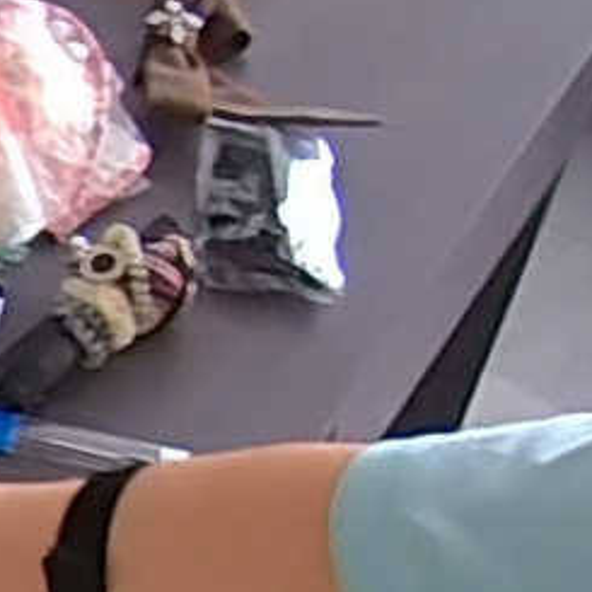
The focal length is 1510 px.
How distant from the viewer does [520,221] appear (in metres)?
1.075

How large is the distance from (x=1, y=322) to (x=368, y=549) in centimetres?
41.5

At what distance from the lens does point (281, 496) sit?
469 mm

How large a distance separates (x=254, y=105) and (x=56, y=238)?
0.166m

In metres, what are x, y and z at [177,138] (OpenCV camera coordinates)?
(-0.070, -0.093, 0.890)

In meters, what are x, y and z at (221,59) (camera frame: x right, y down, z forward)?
(-0.048, -0.151, 0.960)

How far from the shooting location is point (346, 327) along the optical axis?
100.2 cm

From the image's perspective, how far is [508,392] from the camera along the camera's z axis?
1.996m

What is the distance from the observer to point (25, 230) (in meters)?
0.796

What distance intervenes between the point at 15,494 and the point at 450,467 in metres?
0.169

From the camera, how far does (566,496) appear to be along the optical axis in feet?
1.280

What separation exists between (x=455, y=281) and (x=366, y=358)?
0.084m

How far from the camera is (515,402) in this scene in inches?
78.80

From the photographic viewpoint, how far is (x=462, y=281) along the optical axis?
103.6cm

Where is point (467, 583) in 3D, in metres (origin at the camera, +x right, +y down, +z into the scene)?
(0.045, 0.076, 0.402)

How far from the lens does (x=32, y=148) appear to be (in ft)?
2.700
